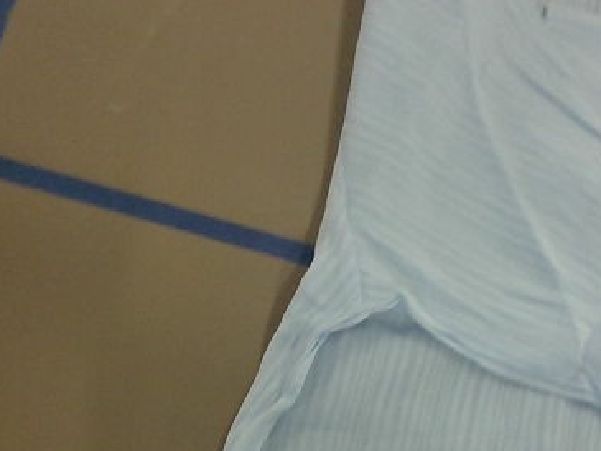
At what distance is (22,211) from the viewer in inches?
12.92

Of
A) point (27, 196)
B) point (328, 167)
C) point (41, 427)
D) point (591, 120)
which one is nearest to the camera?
point (41, 427)

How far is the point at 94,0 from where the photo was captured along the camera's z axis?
0.364m

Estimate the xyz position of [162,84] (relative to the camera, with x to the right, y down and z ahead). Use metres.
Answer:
(-0.063, -0.064, 0.356)

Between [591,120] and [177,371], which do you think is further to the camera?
[591,120]

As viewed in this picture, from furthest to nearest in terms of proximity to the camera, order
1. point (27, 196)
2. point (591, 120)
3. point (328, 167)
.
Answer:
point (591, 120) > point (328, 167) > point (27, 196)

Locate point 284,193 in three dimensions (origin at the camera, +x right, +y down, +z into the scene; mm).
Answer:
(-7, -14, 349)

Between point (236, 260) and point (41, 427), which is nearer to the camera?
point (41, 427)

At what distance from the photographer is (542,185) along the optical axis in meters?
0.370

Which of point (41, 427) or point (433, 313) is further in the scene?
point (433, 313)

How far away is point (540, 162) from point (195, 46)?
0.174 m

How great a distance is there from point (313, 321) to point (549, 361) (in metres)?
0.111

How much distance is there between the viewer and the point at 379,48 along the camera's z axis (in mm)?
380

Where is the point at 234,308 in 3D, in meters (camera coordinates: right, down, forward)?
(-0.028, 0.036, 0.329)

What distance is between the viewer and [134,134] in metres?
0.347

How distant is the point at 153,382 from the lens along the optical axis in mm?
314

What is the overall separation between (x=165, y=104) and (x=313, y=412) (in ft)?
0.502

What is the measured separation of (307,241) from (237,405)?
79 millimetres

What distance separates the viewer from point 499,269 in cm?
35.2

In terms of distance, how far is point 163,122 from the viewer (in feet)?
1.151

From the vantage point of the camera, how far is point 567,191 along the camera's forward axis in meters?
0.370

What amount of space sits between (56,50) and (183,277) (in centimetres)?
11.9

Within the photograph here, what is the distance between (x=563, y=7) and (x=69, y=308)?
28.8 centimetres
